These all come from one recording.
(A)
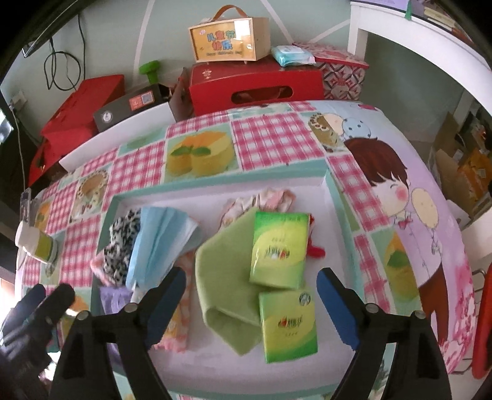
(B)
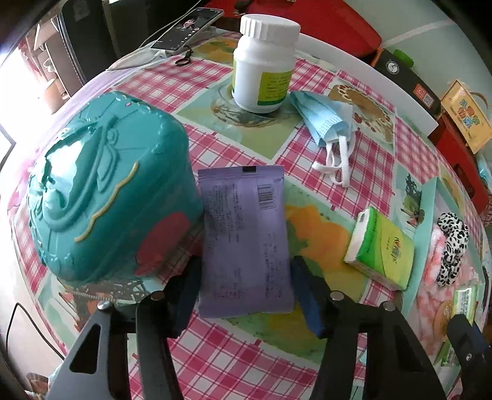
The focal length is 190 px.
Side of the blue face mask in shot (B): right.
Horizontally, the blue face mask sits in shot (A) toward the left.
